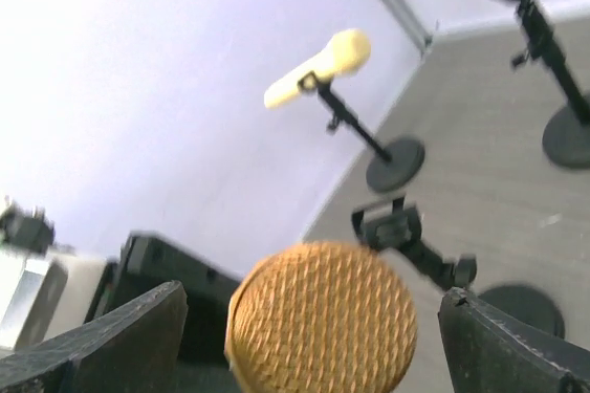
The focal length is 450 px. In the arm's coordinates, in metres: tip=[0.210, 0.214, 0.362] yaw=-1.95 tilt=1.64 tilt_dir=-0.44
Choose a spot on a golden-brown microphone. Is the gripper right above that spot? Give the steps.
Golden-brown microphone: at (323, 315)
Spot straight below the gripper: below the picture
Error right in the picture ≈ 0.026 m
Error up in the picture ≈ -0.034 m, ignoring height (the point only appears above the landing spot because of the viewpoint)
Picture right, in the arm's axes = (cos(yaw), sin(yaw)) = (cos(-1.95), sin(-1.95)) = (-0.370, -0.929)
Picture up, in the arm's axes = (-sin(yaw), cos(yaw)) = (0.929, -0.370)
Move = error right × picture right + error up × picture up = 0.026 × (-0.370, -0.929) + (-0.034) × (0.929, -0.370) = (-0.041, -0.012) m
Target = tip + move = (0.210, 0.214) + (-0.041, -0.012) = (0.169, 0.202) m
Distance to move = √((-0.041)² + (-0.012)²) = 0.043 m
Lined up (within 0.02 m)? 0.043 ≥ 0.02, so no
